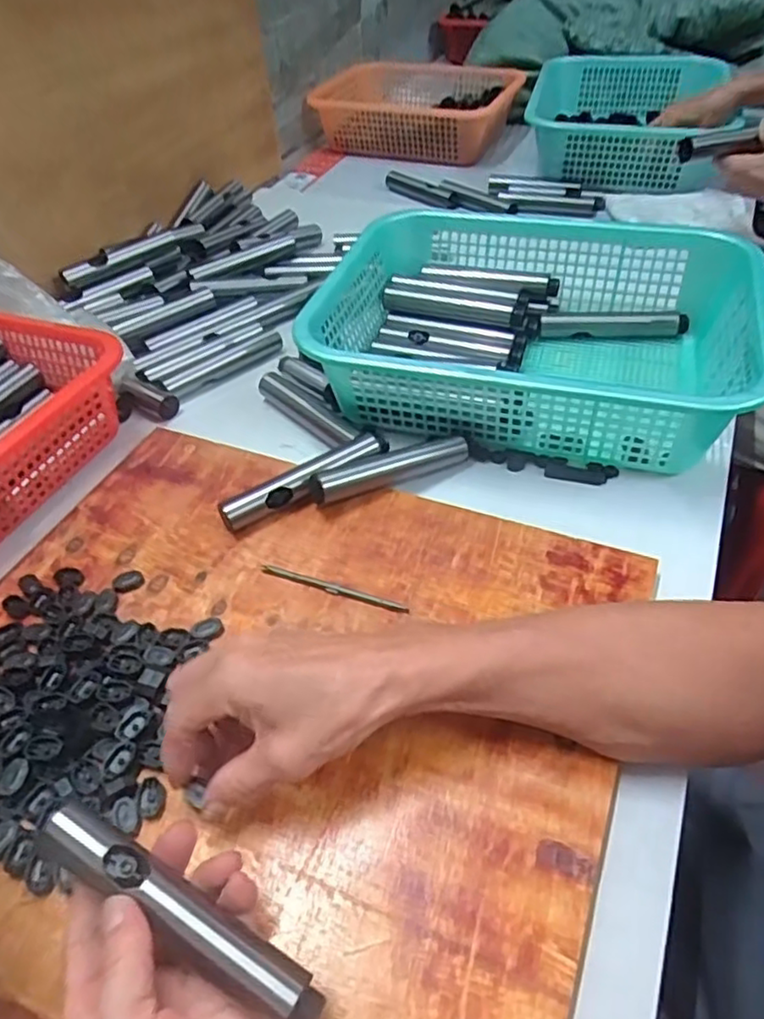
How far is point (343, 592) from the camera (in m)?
0.473
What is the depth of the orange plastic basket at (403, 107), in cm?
117.1
